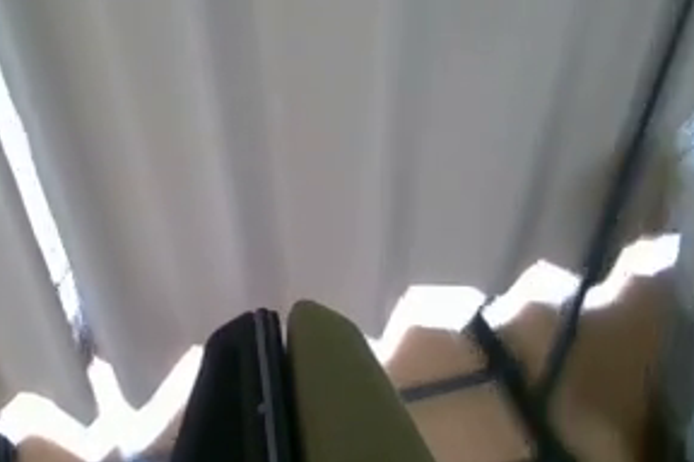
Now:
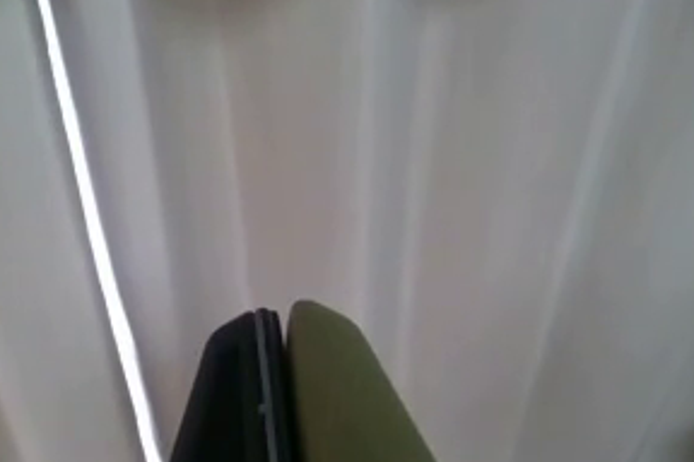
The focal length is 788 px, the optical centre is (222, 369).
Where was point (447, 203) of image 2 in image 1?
out of view
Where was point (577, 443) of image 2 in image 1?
[464, 174]
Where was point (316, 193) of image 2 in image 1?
out of view
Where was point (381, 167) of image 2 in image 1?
out of view
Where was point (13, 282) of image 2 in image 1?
out of view
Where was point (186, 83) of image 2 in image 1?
out of view
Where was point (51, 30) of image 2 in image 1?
out of view
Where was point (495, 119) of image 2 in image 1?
out of view
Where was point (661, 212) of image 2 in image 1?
out of view
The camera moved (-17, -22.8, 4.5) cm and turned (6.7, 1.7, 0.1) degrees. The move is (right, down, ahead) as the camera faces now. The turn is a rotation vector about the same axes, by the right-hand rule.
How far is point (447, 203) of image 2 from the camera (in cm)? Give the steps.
Match in image 1: out of view, so can't triangulate
Depth by eye ≈ 65.5 cm
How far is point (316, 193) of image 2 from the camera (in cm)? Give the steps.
Match in image 1: out of view, so can't triangulate
Depth by eye ≈ 58.3 cm
